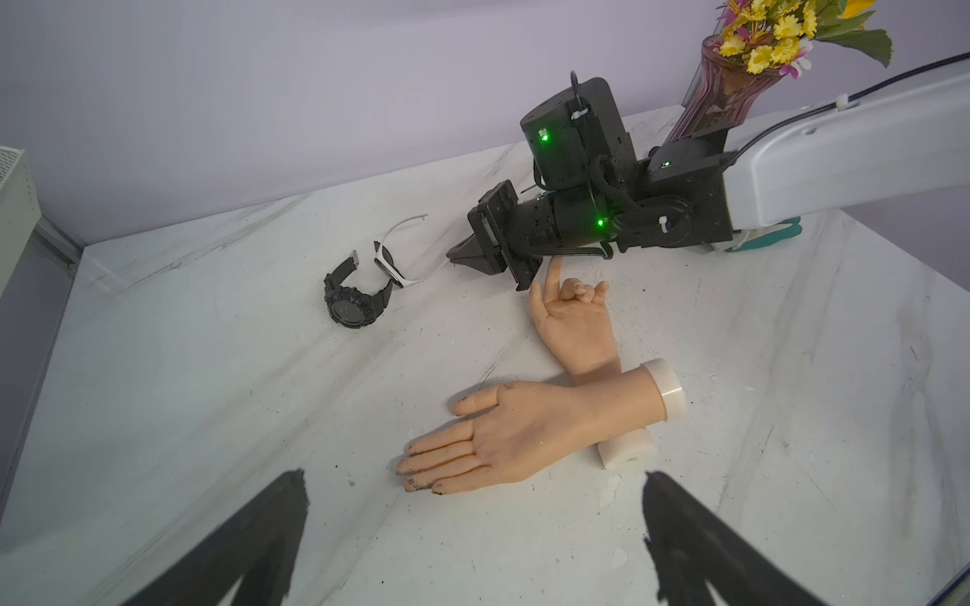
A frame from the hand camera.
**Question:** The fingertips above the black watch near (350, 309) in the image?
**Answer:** no

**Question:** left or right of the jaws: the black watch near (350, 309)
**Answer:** left

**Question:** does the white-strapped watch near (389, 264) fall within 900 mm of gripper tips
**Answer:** yes

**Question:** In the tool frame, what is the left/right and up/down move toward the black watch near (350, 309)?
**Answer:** left: 145 mm, then down: 100 mm

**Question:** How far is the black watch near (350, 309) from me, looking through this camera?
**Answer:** roughly 391 mm

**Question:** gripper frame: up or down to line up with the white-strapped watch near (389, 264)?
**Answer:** down

